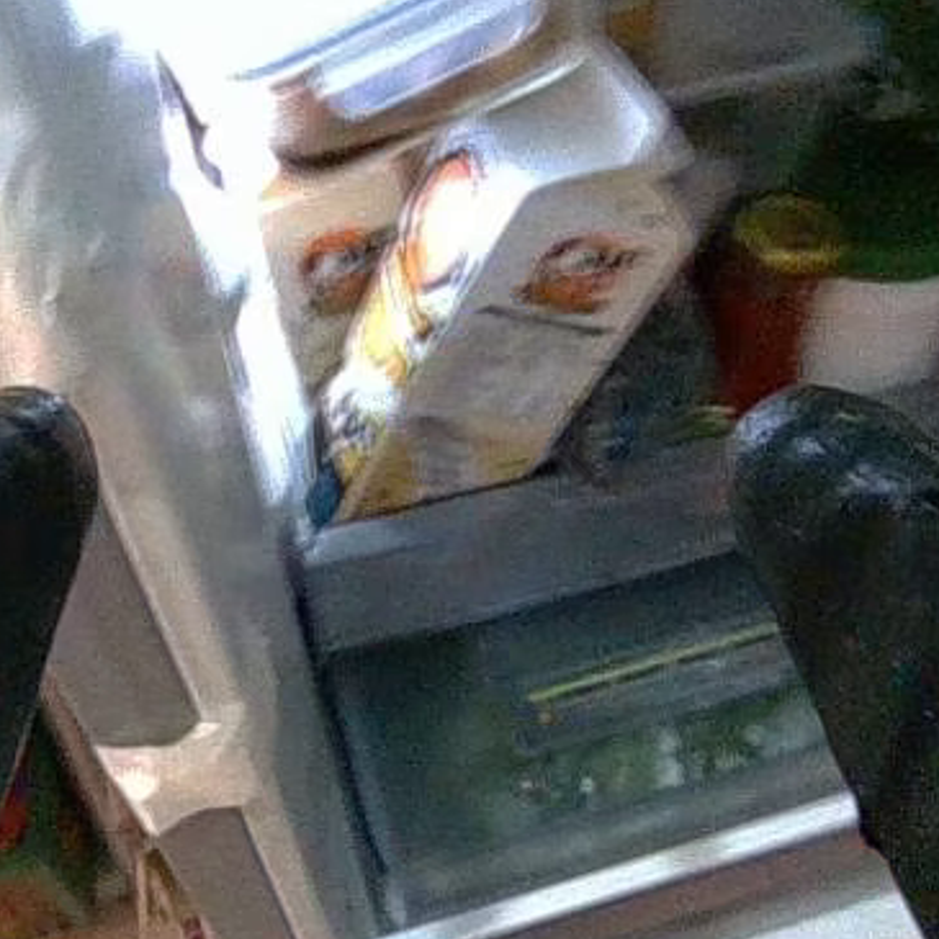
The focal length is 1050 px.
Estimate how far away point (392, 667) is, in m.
0.489
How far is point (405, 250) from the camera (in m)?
0.382
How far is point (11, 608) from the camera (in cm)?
8.3
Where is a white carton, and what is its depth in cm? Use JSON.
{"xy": [541, 240], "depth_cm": 33.0}
